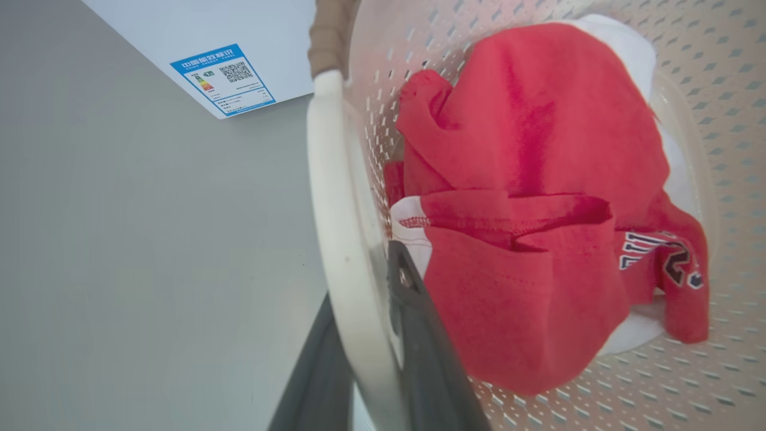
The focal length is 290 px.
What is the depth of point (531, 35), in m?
0.149
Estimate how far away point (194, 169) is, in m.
0.229
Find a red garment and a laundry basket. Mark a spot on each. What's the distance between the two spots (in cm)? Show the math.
Red garment: at (535, 174), depth ≈ 15.1 cm
Laundry basket: at (671, 385), depth ≈ 14.9 cm
Offset across the image ≈ 14.2 cm
Depth offset = 15.1 - 14.9 = 0.2 cm
Straight-line distance = √(offset across the image² + depth offset²) = √(14.2² + 0.2²) = 14.2 cm
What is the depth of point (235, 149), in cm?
22.9
